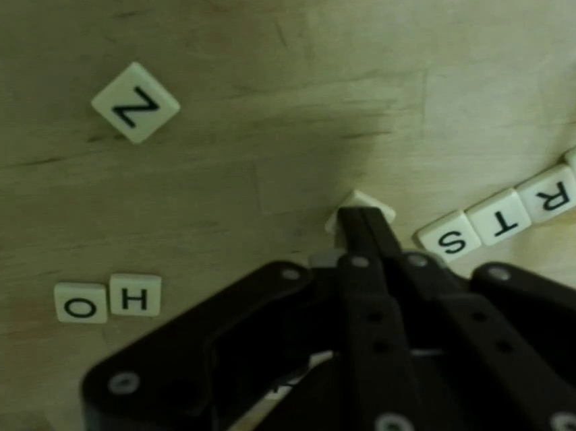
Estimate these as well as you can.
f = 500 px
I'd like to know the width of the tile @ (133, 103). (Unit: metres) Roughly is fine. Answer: 0.02
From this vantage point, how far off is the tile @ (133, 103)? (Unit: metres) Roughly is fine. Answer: 0.14
